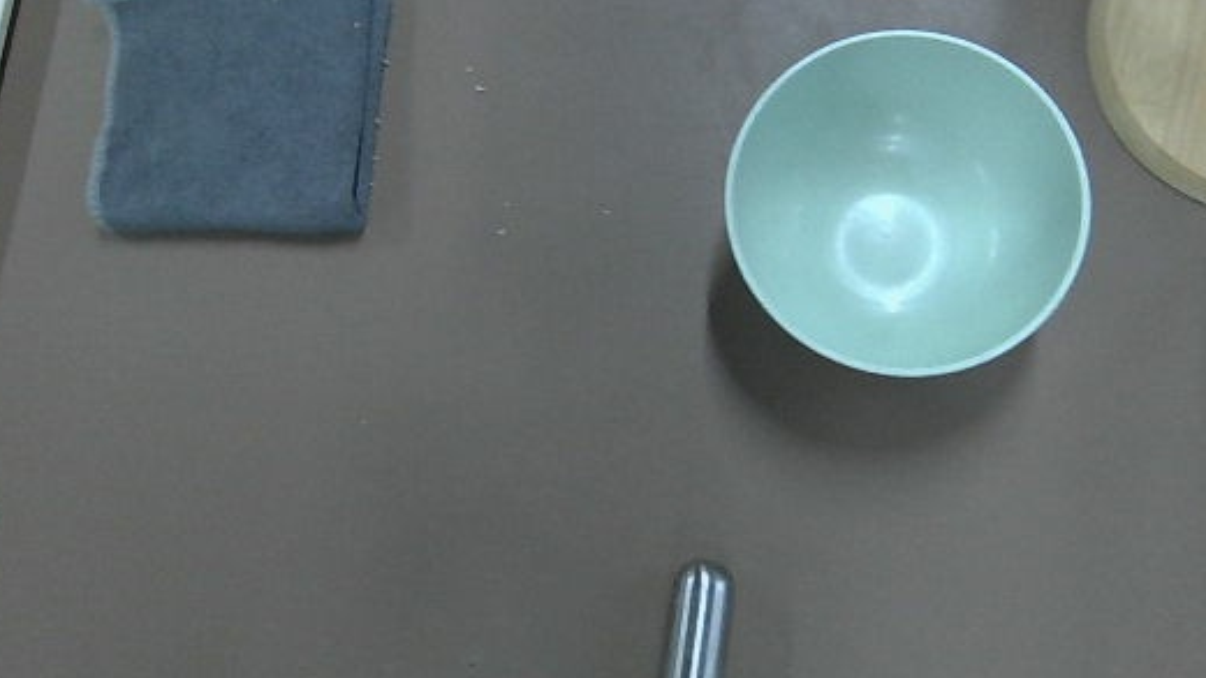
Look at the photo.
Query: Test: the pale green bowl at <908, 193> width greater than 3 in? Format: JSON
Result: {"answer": true}
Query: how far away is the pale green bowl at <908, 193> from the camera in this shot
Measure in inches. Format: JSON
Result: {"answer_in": 17.7}
